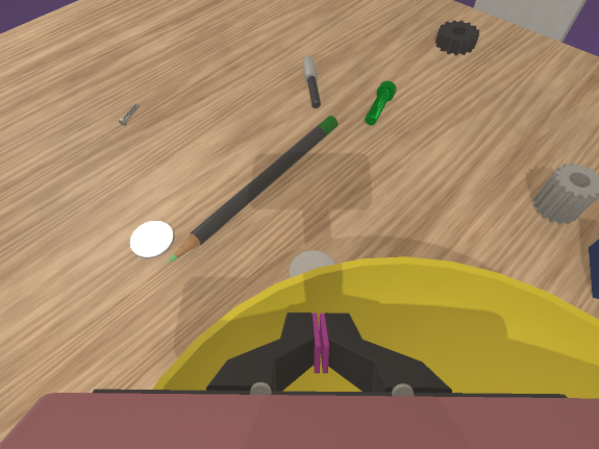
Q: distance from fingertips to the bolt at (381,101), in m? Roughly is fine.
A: 0.18
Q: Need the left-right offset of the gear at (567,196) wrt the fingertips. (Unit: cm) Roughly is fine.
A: 13 right
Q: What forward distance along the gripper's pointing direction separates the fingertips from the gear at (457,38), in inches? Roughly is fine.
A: 8
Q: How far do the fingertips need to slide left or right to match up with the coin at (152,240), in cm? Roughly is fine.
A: 9 left
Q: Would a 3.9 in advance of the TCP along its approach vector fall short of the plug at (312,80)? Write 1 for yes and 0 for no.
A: 1
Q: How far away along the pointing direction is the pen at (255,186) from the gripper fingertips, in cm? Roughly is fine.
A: 10
